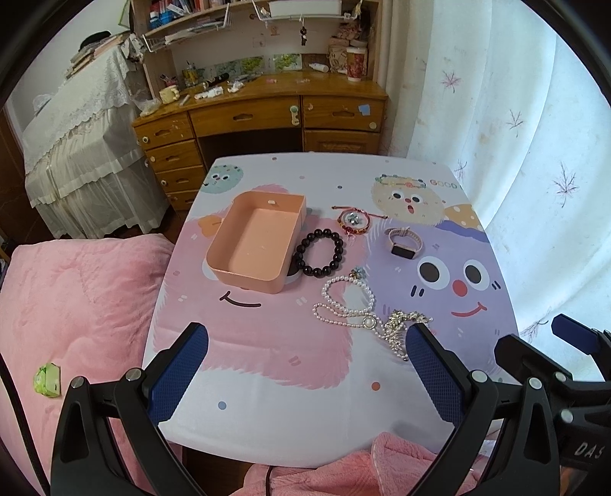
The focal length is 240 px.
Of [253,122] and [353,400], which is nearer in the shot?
[353,400]

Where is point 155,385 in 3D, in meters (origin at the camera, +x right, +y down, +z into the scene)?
(-0.052, 0.045, 0.061)

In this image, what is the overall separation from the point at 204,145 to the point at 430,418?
126.8cm

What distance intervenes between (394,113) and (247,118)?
0.60 meters

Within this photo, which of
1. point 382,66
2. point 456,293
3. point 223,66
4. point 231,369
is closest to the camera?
point 231,369

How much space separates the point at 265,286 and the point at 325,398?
0.18 m

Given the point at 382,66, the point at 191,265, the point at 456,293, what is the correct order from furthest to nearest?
the point at 382,66, the point at 191,265, the point at 456,293

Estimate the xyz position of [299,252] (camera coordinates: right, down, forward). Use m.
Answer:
(-0.007, -0.010, 0.395)

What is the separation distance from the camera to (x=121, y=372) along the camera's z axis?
0.40 m

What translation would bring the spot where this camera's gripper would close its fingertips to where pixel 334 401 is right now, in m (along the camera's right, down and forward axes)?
(0.041, 0.156, 0.140)

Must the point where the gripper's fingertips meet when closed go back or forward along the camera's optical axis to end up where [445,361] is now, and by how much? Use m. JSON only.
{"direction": "back", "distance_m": 0.056}

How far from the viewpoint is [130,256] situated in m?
0.56

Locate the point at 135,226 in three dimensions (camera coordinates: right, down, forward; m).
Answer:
(-1.169, -0.229, 1.318)

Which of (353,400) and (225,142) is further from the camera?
(225,142)

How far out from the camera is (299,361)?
0.997 ft

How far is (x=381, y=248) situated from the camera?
40.4 cm

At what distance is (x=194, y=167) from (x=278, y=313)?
1.04 metres

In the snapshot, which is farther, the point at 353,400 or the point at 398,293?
the point at 398,293

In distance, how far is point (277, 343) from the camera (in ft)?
1.05

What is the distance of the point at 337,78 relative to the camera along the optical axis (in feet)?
2.86

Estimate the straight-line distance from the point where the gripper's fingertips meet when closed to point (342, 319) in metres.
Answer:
0.22

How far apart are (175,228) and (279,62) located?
3.970 feet

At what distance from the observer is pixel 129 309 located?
49.8 centimetres

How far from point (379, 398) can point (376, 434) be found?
5.3cm

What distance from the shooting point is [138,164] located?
1007mm

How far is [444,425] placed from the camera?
230mm

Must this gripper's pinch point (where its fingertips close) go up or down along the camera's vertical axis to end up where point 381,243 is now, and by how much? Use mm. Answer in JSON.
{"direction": "up", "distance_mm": 62}
